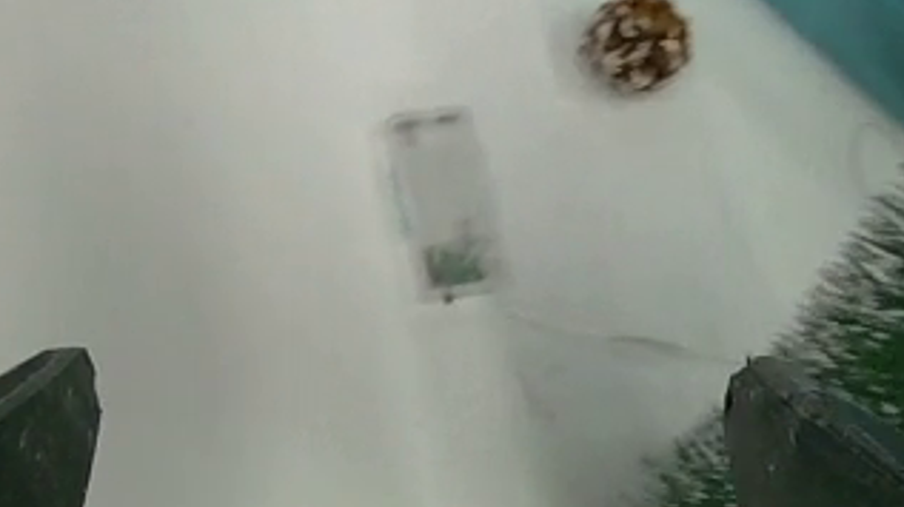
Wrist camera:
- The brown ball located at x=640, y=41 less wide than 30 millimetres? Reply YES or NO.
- NO
